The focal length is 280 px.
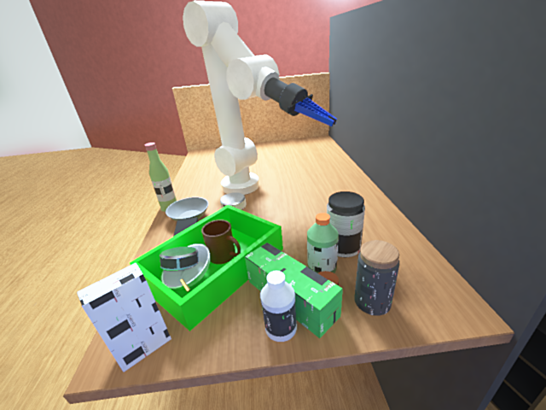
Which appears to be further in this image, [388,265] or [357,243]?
[357,243]

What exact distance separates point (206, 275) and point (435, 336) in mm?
487

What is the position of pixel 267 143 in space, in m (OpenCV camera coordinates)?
(-0.031, -0.340, 1.525)

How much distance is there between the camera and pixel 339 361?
1.586ft

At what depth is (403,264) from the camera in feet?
2.14

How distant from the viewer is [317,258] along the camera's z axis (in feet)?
2.01

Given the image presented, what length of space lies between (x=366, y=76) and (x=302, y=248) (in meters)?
0.66

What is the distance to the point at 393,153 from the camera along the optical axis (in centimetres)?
84.4

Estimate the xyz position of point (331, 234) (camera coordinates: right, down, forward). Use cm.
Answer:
(12.5, 6.3, 59.2)

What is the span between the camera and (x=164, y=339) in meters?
0.52

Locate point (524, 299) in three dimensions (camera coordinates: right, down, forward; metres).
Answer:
(0.419, 0.157, 0.462)

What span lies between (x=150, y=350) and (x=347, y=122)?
1.10m

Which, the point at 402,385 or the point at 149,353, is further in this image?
the point at 402,385

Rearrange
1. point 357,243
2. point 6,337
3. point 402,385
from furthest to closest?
point 6,337 → point 402,385 → point 357,243

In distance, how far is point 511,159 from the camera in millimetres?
456

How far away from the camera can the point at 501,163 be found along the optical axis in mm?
476

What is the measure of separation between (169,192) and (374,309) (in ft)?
2.36

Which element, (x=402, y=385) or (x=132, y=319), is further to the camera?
(x=402, y=385)

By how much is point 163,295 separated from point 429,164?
673 millimetres

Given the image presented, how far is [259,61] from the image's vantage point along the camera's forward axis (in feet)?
2.58

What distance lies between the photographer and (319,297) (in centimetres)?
49.2

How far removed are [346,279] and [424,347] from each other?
0.19 m

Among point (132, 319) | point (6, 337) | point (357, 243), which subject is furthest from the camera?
point (6, 337)
